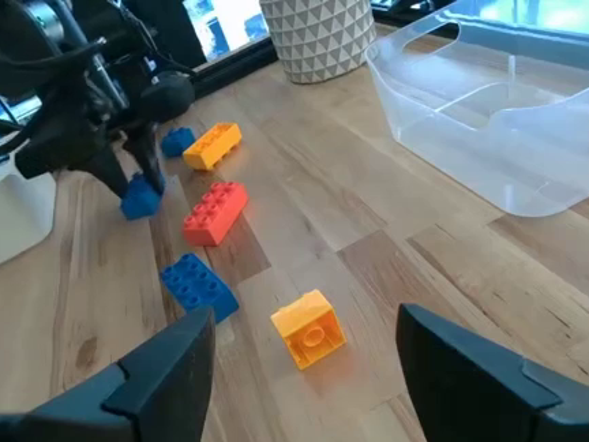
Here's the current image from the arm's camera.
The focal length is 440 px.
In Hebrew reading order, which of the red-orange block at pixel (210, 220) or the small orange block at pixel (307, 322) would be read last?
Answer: the red-orange block
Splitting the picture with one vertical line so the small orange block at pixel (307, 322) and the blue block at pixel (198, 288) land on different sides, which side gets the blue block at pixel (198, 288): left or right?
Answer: left
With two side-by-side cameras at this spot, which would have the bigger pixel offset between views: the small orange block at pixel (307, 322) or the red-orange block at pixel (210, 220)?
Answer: the small orange block
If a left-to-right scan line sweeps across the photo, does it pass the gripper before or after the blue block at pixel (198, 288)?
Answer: after
